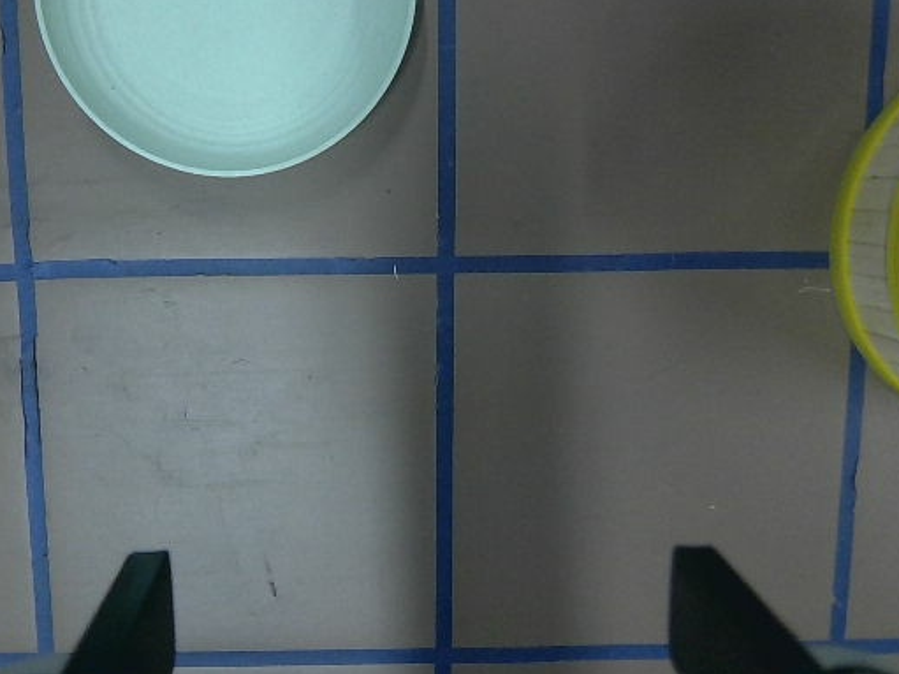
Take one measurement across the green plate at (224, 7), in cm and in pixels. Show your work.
Actual span ≈ 19.9 cm
Edges: (36, 14), (414, 14)
Span in the image = 414 − 36 = 378 px
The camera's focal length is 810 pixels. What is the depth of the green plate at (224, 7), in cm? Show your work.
Depth = focal length × actual span ÷ span in the image = 810 × 19.9 ÷ 378 = 42.6 cm
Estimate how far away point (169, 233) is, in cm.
46.5
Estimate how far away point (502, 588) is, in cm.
49.1
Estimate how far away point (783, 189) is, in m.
0.464
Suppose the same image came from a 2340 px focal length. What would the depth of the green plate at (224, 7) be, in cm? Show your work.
Depth = focal length × actual span ÷ span in the image = 2340 × 19.9 ÷ 378 = 123.2 cm
